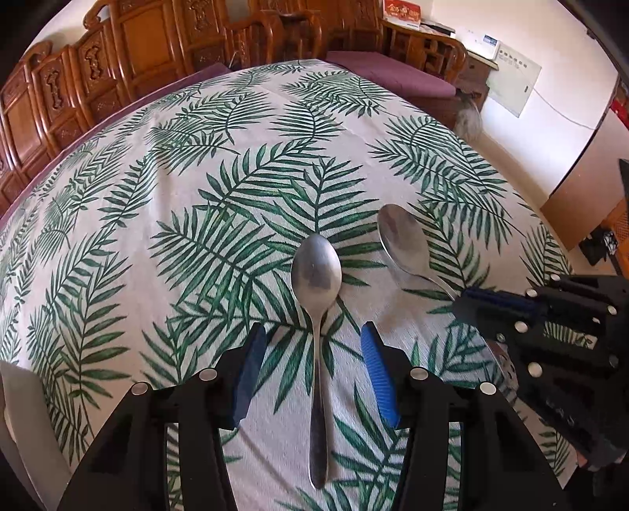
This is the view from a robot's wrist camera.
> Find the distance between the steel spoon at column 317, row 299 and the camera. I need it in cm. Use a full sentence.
The steel spoon at column 317, row 299 sits 13.5 cm from the camera.
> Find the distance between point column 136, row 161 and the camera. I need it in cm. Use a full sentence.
Point column 136, row 161 has a depth from the camera of 20.6 cm.
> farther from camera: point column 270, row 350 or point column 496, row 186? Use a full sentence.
Of point column 270, row 350 and point column 496, row 186, the one with the larger depth is point column 496, row 186.
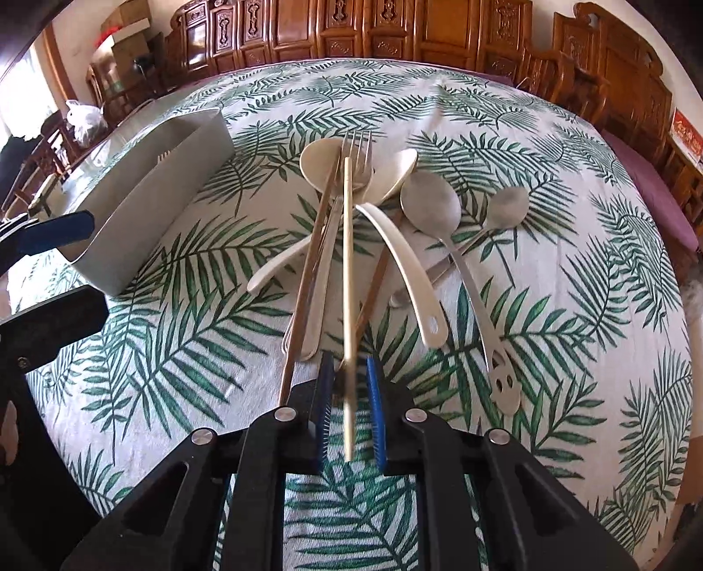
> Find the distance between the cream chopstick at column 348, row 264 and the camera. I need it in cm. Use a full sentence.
The cream chopstick at column 348, row 264 sits 14.8 cm from the camera.
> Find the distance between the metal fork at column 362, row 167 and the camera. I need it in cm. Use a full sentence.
The metal fork at column 362, row 167 has a depth from the camera of 18.7 cm.
